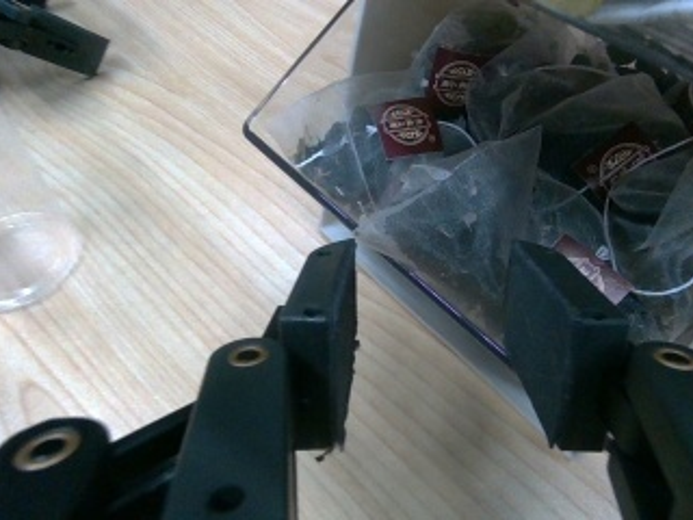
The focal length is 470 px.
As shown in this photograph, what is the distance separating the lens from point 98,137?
0.258 m

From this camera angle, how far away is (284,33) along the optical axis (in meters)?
0.315

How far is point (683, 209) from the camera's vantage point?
9.9cm

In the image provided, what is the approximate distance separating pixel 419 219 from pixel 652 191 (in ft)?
0.185

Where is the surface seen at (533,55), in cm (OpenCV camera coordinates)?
(5.5, -6.0, 13.4)

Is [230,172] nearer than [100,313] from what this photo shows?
No

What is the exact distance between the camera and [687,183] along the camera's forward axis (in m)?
0.098

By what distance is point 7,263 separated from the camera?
0.591 ft

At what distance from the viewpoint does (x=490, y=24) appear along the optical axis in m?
0.144

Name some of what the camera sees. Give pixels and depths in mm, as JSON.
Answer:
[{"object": "tea bag", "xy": [458, 222], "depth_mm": 119}]

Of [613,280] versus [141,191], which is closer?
[613,280]

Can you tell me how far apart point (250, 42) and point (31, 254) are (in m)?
0.195

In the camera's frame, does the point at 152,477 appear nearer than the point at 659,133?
Yes

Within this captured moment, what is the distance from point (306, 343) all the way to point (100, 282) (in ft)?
0.527

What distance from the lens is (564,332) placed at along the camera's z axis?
2.83 inches

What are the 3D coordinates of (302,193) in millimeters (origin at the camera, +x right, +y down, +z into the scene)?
(-21, -32, 231)

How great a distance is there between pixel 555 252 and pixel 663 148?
0.152 ft

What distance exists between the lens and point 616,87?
0.390ft
